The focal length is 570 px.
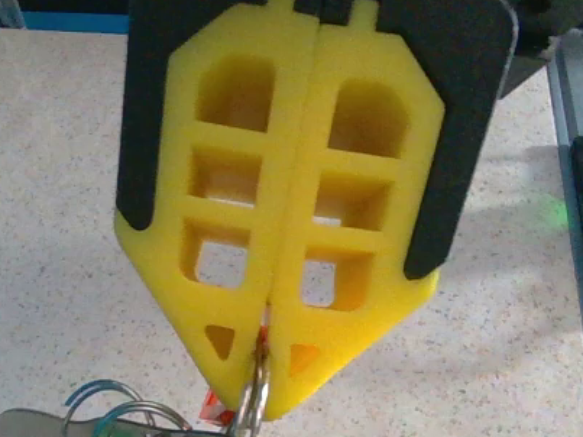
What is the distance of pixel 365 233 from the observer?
0.279ft

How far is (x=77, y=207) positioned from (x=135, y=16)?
1.527 feet

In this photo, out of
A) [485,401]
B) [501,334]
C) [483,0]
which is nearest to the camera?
[483,0]

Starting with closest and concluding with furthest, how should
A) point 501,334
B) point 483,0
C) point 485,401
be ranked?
point 483,0
point 485,401
point 501,334

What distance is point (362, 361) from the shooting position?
0.392 metres

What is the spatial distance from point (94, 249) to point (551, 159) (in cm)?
41.8

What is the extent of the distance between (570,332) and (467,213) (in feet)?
0.424

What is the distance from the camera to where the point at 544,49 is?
0.410ft

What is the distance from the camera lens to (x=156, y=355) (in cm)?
39.6

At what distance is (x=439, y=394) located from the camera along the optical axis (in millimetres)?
375

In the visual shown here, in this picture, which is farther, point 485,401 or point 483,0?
point 485,401

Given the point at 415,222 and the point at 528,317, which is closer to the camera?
the point at 415,222

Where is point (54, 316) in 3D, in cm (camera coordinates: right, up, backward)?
(-18.6, -7.6, -42.0)

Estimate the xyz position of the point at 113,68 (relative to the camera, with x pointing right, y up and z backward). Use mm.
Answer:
(-216, 181, -680)

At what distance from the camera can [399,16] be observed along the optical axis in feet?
0.258

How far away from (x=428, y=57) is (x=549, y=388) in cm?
36.0

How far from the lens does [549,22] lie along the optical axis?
0.384 ft

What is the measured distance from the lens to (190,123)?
0.265 ft

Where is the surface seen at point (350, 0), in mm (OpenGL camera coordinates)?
(8, 29, -78)

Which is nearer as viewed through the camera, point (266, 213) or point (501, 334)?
point (266, 213)

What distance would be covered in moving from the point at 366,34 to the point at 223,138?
2.4cm

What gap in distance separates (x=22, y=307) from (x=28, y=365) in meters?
0.057

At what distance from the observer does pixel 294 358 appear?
0.091 metres
